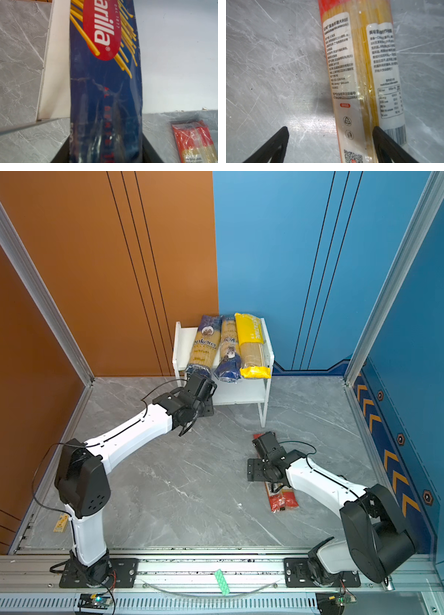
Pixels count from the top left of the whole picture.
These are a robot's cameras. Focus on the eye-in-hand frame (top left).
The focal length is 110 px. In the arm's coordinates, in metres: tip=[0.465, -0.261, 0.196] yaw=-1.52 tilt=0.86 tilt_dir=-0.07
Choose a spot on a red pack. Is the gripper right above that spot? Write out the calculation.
Red pack: at (195, 143)
Where the gripper would land: (105, 133)
Gap right in the image ≈ 0.219 m
Gap up in the image ≈ -0.038 m
Image right, in the arm's axes = (cos(yaw), sin(yaw)) = (cos(-1.52), sin(-1.52)) = (0.051, -0.999)
Image up, in the arm's axes = (-sin(yaw), cos(yaw)) = (0.999, 0.051)
Move = gap right * image right + gap up * image up = 0.219 * (0.051, -0.999) + (-0.038) * (0.999, 0.051) = (-0.027, -0.221) m
New position = tip + move = (0.465, -0.261) + (-0.027, -0.221) = (0.438, -0.482) m
Distance to move = sqrt((-0.027)^2 + (-0.221)^2) = 0.223 m
Lined up (within 0.02 m)? 0.223 >= 0.02, so no
